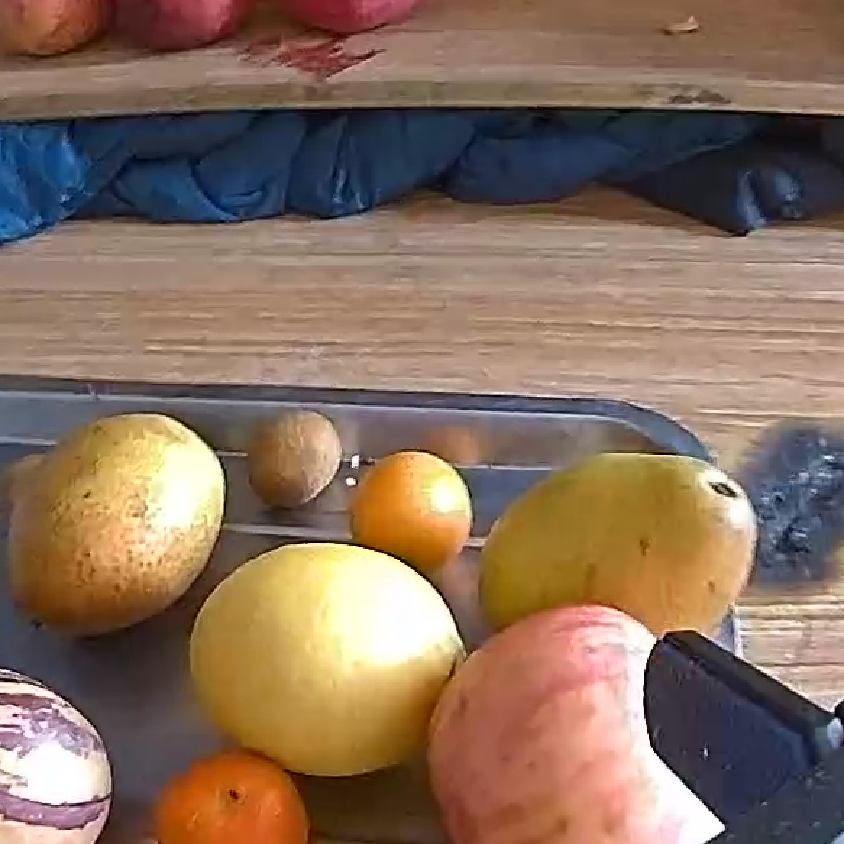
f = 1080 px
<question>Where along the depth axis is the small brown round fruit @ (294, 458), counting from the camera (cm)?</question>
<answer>31.6 centimeters</answer>
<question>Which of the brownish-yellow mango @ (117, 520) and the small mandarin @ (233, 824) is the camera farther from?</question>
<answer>the brownish-yellow mango</answer>
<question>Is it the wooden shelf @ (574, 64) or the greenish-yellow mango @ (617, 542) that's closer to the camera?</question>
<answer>the greenish-yellow mango</answer>
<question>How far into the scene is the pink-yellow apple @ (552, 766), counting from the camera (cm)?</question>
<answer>18.1 centimeters</answer>
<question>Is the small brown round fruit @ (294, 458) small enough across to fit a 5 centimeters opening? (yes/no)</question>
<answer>yes</answer>
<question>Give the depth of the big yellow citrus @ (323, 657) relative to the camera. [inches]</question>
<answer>8.7 inches</answer>
